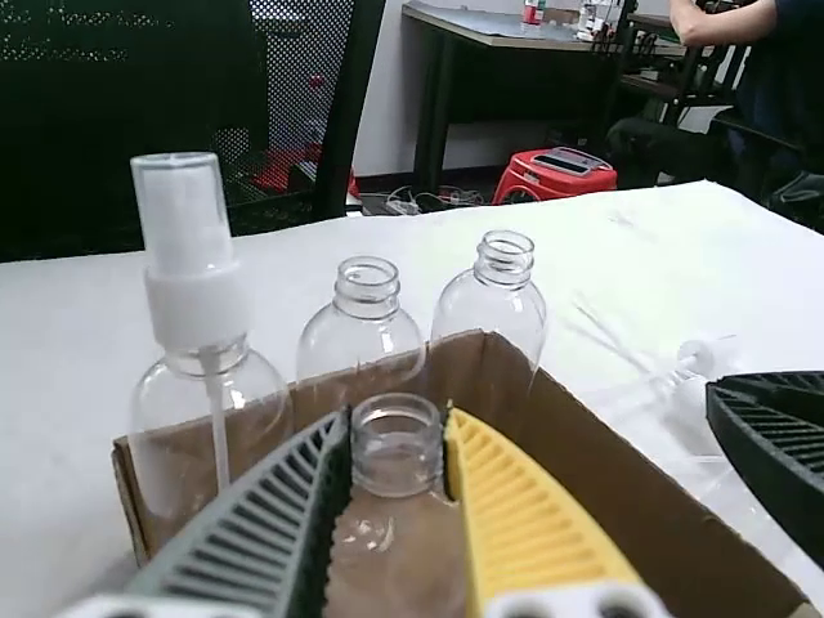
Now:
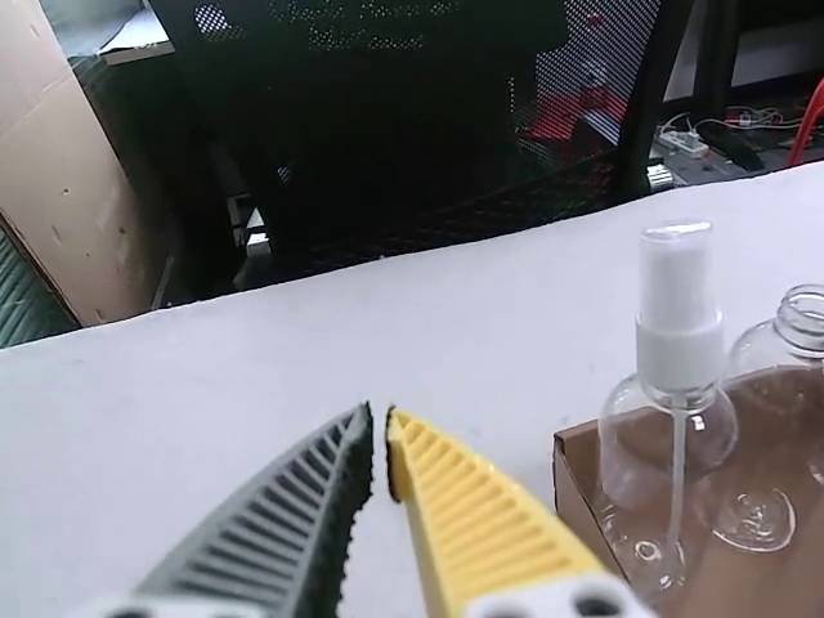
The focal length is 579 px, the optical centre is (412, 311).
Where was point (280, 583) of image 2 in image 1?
on the gripper
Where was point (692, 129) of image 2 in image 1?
[412, 200]
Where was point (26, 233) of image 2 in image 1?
out of view
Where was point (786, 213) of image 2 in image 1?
[439, 245]
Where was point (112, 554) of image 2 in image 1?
out of view
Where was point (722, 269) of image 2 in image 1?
hidden
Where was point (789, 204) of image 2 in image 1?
[443, 238]
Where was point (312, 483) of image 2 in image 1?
on the gripper
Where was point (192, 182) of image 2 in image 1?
out of view
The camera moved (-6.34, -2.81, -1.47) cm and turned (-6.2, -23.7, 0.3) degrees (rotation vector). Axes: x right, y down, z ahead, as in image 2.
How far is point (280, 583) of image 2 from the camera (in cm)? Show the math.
Match in image 1: it moves with the camera, so can't triangulate
Depth by eye ~ 8.0 cm
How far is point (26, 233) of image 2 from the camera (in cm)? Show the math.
Match in image 1: out of view, so can't triangulate
Depth by eye ~ 79.8 cm
